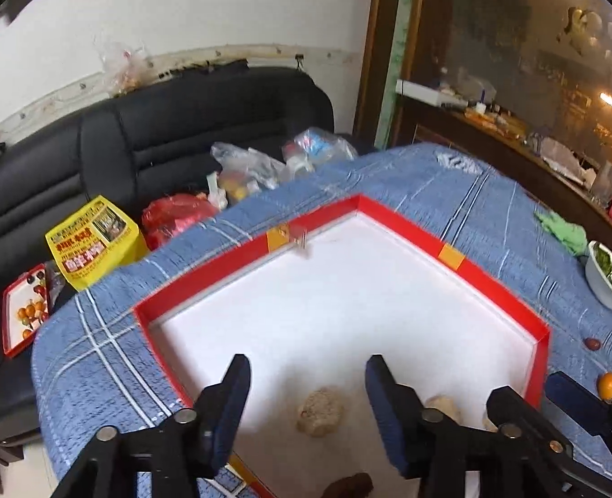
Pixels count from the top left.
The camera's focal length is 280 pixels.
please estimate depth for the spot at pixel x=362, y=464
12.4 centimeters
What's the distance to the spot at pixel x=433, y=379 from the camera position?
17.2 centimeters
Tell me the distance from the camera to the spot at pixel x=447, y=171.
49.4 centimeters
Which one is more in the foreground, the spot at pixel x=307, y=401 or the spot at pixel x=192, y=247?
the spot at pixel x=307, y=401
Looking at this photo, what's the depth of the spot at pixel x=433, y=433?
6.1 centimeters
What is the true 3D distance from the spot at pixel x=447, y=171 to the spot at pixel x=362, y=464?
52.9 centimeters
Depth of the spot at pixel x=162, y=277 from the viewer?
21.1 centimeters
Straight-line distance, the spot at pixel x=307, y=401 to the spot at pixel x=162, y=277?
15.5 centimeters
